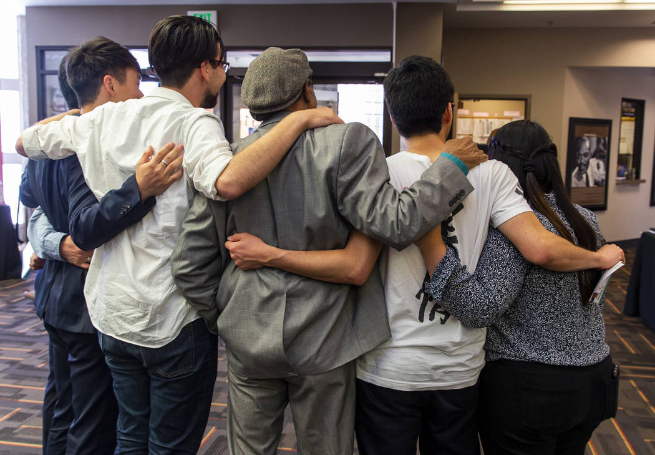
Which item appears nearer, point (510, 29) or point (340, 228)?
point (340, 228)

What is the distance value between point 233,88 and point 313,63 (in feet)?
3.44

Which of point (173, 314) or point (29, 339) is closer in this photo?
point (173, 314)

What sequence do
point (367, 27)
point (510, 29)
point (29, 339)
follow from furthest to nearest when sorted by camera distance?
point (510, 29), point (367, 27), point (29, 339)

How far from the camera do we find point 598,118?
7809 mm

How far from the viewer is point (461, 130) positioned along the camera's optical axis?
730 centimetres

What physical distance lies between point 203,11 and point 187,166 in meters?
5.44

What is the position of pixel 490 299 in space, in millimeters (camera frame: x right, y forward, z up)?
(388, 1227, -171)

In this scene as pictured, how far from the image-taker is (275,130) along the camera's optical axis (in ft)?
3.86

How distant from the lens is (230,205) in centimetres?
127

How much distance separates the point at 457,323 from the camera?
4.19ft

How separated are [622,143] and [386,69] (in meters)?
4.93

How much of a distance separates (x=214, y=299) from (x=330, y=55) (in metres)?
5.17

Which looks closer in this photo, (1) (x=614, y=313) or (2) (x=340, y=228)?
(2) (x=340, y=228)

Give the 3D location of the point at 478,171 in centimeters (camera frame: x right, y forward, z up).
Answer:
(37, 127, 14)

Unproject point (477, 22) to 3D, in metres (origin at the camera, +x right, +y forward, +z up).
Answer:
(1.98, 6.76, 2.69)

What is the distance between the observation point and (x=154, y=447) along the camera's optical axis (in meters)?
1.42

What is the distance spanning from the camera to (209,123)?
1327mm

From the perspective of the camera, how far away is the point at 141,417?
1.45m

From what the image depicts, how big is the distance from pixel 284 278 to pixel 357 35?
5197 mm

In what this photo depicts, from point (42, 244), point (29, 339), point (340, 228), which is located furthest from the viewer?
point (29, 339)

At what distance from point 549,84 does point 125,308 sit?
286 inches

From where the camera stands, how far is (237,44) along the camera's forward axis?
19.7 ft
